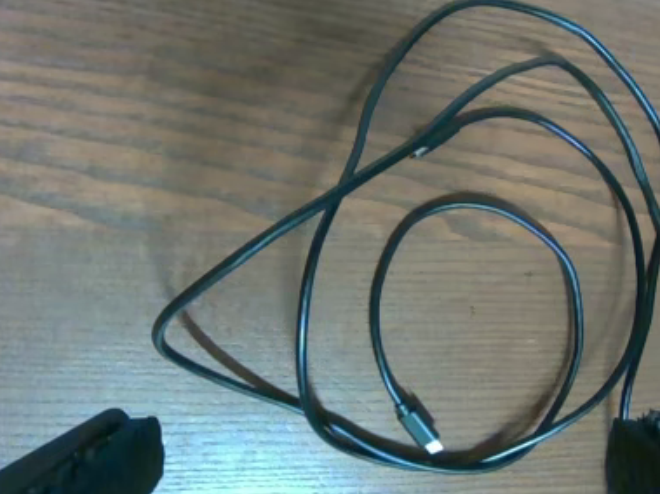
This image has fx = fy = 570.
(1) Estimate how far the surface at (629, 239) lies from the surface at (110, 174) in the physical scene.
Solution: 0.275 metres
(2) I'm wondering how far the surface at (591, 491) is from the surface at (105, 232).
Solution: 0.283 metres
(3) What margin of depth does the surface at (629, 239) have over the surface at (65, 249)?
Solution: 0.052 metres
(4) How long would a straight line from the surface at (249, 458) to the surface at (591, 112) be?
Solution: 0.259 metres
(5) depth of the surface at (591, 112) relative to the surface at (110, 174), how much more
Solution: 0.047 metres
(6) From this vantage point, how far off is the surface at (249, 458)?
Solution: 0.267 metres
